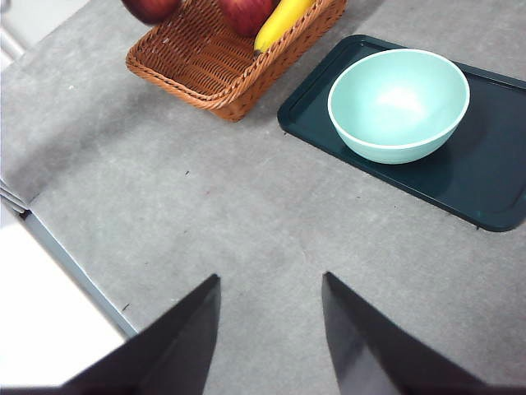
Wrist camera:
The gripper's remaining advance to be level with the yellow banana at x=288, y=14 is 392 millimeters.
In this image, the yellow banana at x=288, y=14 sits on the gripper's right.
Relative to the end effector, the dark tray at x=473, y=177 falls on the right.
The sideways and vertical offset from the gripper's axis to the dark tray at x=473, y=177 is 183 millimeters right and 33 millimeters down.
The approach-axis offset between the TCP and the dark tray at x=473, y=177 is 214 millimeters.
